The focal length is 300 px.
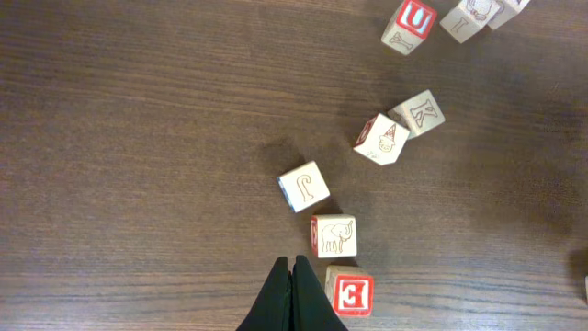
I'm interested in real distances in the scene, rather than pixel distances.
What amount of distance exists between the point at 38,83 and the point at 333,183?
261 millimetres

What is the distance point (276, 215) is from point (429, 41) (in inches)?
8.76

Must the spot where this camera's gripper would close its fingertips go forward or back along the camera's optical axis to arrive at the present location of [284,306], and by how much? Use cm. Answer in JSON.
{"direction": "back", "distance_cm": 3.1}

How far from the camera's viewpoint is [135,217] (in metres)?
0.242

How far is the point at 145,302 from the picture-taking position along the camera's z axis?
237mm

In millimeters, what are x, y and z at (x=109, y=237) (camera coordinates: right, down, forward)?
(-149, 58, 239)

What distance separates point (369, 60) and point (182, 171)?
0.646 ft

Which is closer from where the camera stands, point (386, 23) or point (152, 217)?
point (152, 217)

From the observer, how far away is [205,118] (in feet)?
0.841

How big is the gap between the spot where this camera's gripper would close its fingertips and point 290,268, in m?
0.150

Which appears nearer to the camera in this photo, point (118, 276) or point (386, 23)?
point (118, 276)

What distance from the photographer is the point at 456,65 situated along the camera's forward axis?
29.0cm

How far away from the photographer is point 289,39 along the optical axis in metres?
0.272

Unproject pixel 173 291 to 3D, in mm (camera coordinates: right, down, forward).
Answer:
(-99, 101, 241)

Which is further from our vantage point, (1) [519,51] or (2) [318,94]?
(1) [519,51]

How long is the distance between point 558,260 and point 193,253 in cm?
33.9

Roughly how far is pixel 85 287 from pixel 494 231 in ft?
1.174

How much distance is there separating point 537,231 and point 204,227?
31.1 cm

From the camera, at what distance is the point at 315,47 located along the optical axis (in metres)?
0.274

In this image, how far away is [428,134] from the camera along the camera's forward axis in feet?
0.917

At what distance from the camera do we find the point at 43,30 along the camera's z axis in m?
0.248

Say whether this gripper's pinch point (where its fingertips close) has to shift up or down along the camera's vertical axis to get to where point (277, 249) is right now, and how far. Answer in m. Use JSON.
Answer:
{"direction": "down", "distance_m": 0.037}

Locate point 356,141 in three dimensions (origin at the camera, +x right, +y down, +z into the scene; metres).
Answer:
(0.055, -0.023, 0.270)

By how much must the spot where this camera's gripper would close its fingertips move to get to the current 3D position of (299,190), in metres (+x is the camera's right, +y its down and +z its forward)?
(0.005, -0.015, 0.135)

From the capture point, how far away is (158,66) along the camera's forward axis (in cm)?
25.6
